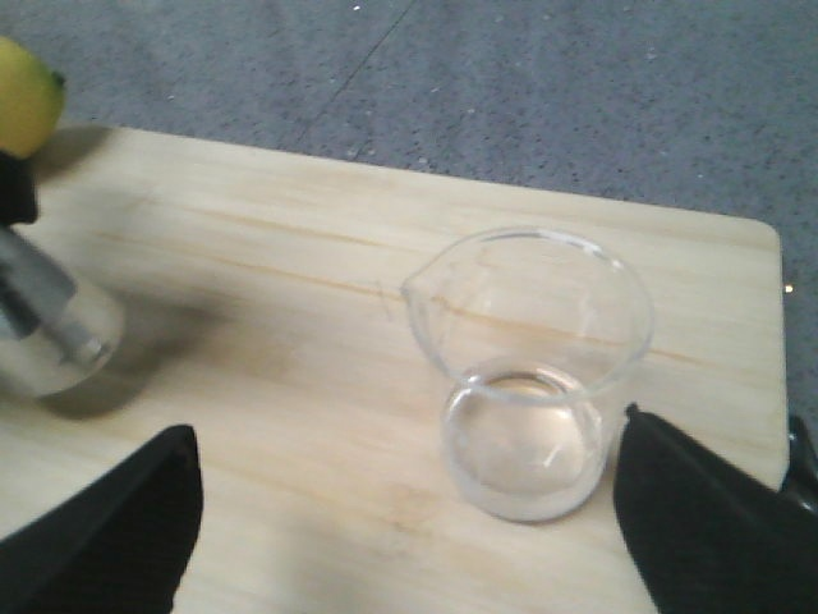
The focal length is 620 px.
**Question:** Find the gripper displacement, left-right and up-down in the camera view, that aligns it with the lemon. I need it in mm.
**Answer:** 157 millimeters left, 57 millimeters up

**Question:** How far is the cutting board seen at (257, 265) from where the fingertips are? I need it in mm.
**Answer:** 136 millimeters

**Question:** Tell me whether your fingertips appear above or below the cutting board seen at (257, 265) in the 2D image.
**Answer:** below

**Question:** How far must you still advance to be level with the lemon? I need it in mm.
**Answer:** 178 millimeters

